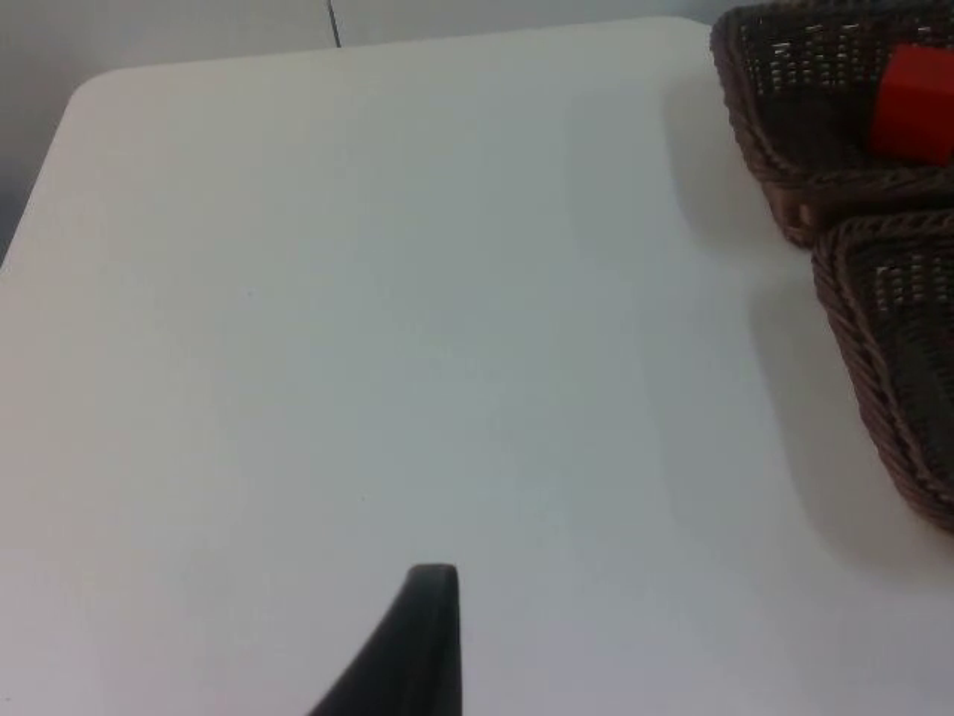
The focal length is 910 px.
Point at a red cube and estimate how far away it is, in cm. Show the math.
Location: (914, 100)
Edge pixels: (912, 45), (912, 160)
Span in pixels = 160 - 45 = 115 px
Real span ≈ 6.9 cm
Distance = focal length * real span / span in pixels = 910 * 6.9 / 115 = 54.6 cm
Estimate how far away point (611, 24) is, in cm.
73.9
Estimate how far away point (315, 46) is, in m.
0.744
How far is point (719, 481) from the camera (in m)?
0.459
